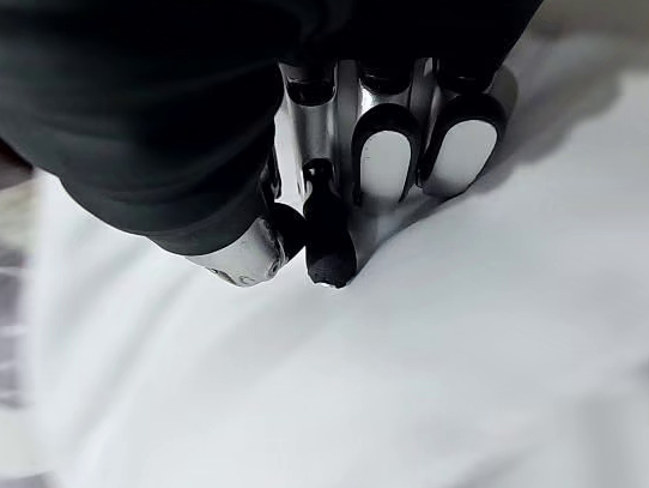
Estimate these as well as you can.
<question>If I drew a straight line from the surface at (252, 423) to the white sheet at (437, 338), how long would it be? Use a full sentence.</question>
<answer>A straight line from the surface at (252, 423) to the white sheet at (437, 338) would be 8.0 cm long.</answer>
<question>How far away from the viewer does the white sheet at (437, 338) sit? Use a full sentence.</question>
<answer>The distance between the lens and the white sheet at (437, 338) is 12.8 cm.</answer>
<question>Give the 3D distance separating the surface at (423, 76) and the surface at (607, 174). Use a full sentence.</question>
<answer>A straight line from the surface at (423, 76) to the surface at (607, 174) would be 7.1 cm long.</answer>
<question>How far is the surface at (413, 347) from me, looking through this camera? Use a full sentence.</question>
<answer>From the viewpoint of this photo, the surface at (413, 347) is 12.9 cm away.</answer>
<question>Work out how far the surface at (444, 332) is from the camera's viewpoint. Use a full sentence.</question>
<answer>The distance from the camera to the surface at (444, 332) is 12.7 cm.</answer>
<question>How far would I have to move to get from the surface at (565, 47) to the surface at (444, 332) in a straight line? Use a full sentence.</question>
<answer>The Euclidean distance from the surface at (565, 47) to the surface at (444, 332) measures 11.3 cm.</answer>
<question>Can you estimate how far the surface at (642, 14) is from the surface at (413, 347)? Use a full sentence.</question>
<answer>The surface at (642, 14) lies at a distance from the surface at (413, 347) of about 14.0 cm.</answer>
